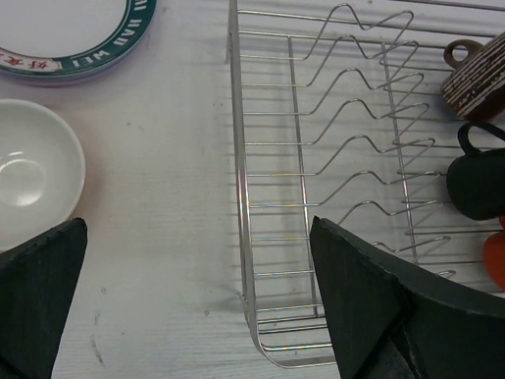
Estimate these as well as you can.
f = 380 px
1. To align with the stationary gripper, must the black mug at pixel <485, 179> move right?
no
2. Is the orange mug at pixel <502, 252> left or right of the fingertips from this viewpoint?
right
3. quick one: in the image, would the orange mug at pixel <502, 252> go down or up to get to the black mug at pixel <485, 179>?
up
